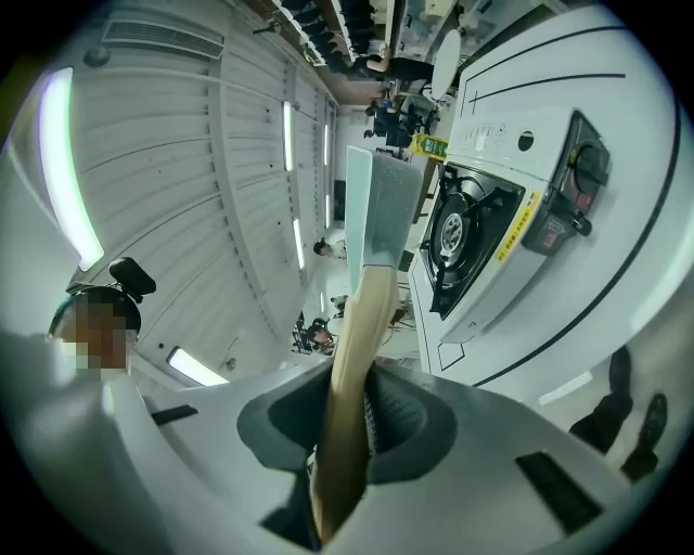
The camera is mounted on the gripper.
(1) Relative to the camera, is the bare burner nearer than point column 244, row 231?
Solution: Yep
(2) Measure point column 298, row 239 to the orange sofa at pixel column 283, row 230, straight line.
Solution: I'd need a view that shows the orange sofa, and this one doesn't.
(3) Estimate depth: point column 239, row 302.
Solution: About 2.54 m.
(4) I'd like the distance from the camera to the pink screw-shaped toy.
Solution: I can't see the pink screw-shaped toy here.
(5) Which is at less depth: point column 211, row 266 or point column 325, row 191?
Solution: I'd say point column 211, row 266.
